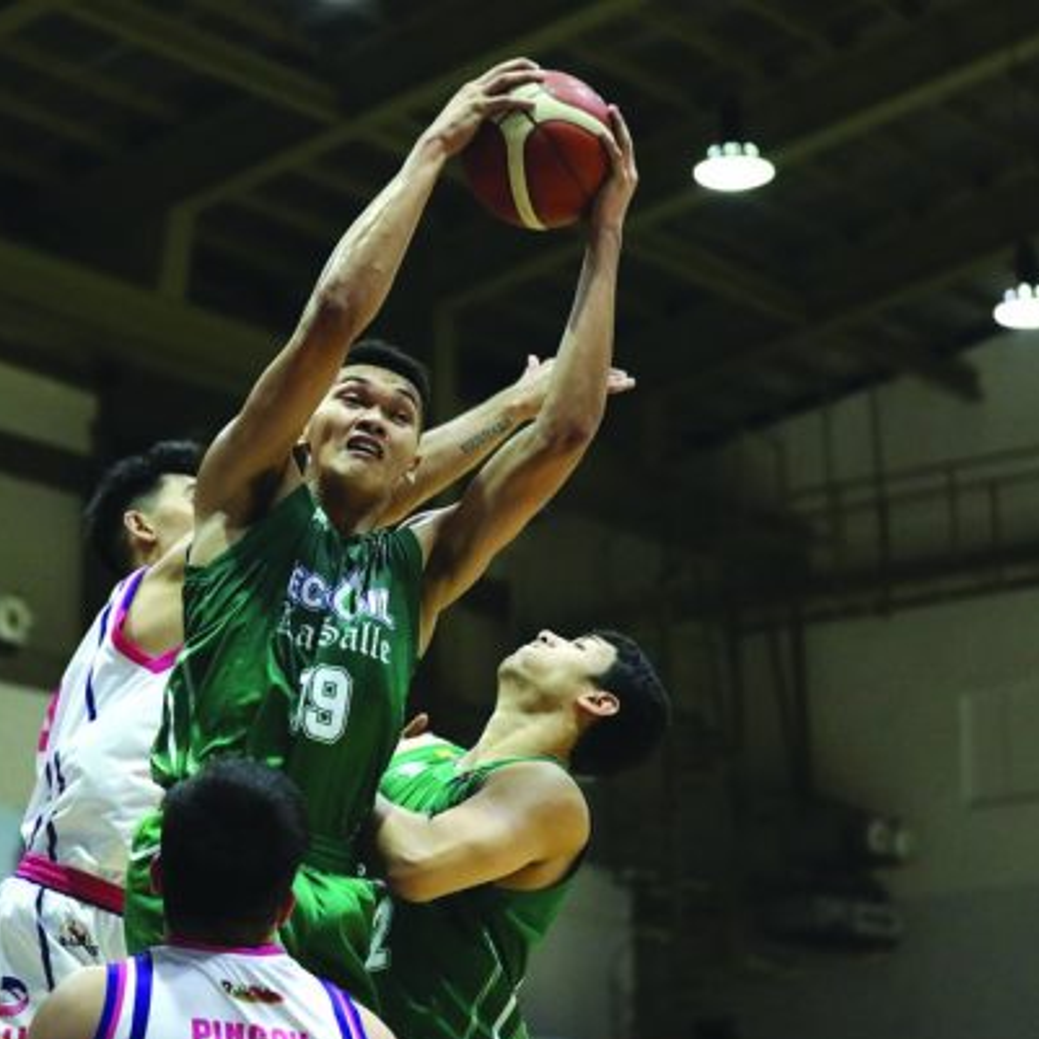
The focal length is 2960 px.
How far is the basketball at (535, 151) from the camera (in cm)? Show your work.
Edge pixels: (596, 91), (496, 217)
Actual size ≈ 31.8 cm
Size in the image = √((596 − 496)² + (217 − 91)²) = 161 px
Depth = focal length × actual size / size in the image = 2960 × 31.8 / 161 = 584.6 cm
